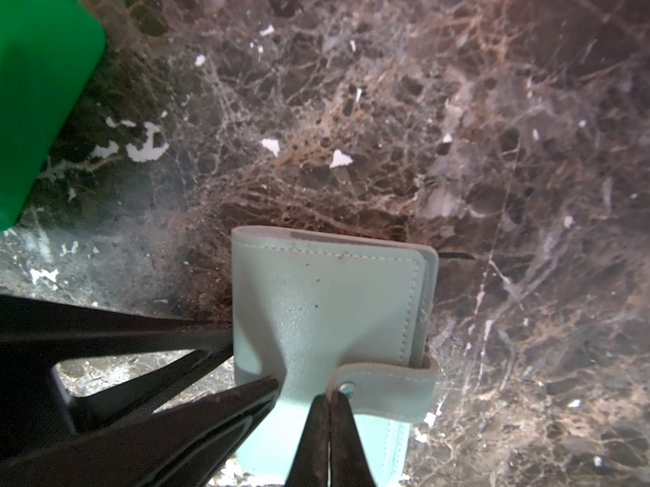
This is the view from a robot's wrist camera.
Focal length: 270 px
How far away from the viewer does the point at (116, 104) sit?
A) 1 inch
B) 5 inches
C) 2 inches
B)
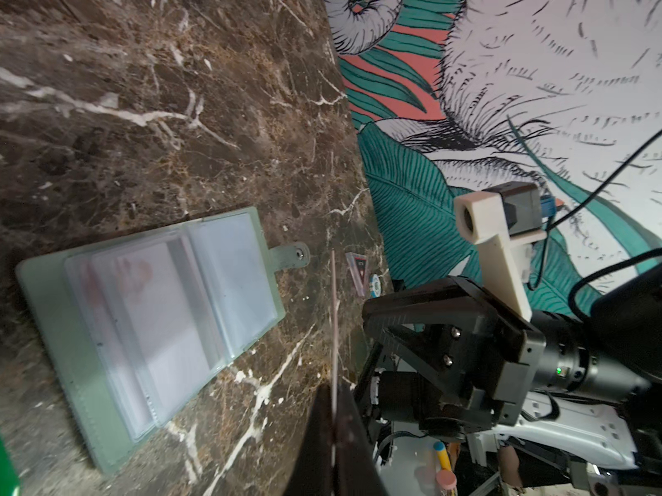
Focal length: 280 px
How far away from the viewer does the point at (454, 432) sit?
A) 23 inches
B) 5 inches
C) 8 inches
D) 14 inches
D)
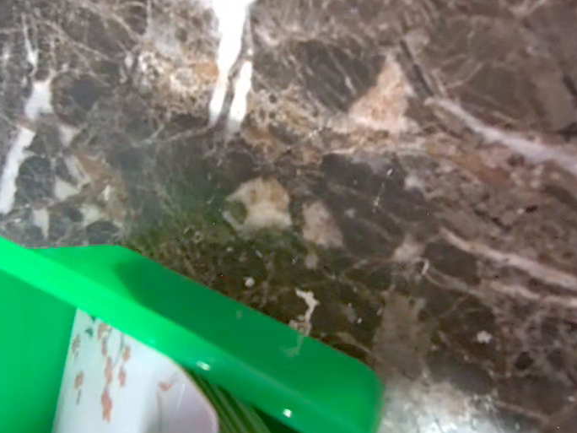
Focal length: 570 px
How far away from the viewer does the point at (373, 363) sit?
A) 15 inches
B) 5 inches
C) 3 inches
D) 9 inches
B)
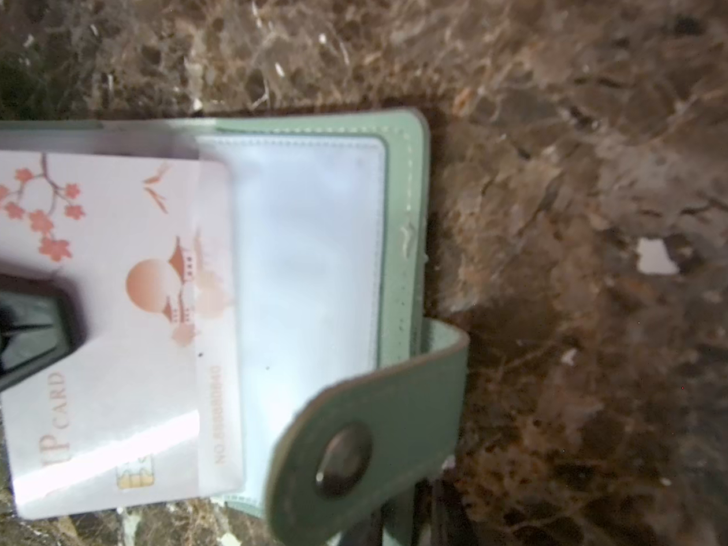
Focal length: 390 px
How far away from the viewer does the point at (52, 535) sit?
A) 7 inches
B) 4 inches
A)
